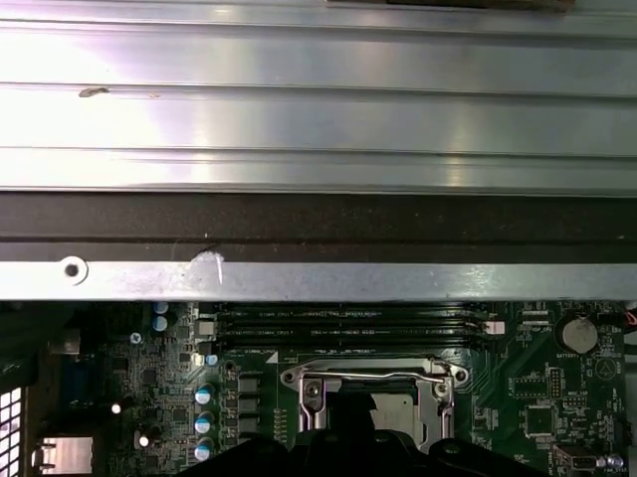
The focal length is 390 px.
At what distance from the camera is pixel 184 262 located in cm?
6.7

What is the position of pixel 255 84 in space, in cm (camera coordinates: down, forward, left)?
(-10.2, 25.2, 4.1)

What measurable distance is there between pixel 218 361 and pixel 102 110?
17.4cm

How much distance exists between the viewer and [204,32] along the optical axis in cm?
24.9

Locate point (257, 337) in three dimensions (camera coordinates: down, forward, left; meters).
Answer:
(0.051, 0.213, 0.033)

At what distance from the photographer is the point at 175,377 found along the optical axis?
0.211 metres

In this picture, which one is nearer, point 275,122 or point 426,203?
point 426,203

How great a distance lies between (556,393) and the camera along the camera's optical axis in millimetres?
219

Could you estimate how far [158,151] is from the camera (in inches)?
10.01

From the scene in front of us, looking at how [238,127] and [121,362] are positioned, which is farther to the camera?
[238,127]

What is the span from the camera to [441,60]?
0.255 meters

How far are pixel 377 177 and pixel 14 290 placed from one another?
0.724 feet

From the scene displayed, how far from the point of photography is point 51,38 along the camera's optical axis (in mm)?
244

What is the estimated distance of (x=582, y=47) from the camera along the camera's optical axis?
25.6 cm

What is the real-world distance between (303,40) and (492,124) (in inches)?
5.33

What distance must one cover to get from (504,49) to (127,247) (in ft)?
0.905

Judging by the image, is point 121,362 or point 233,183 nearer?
point 121,362
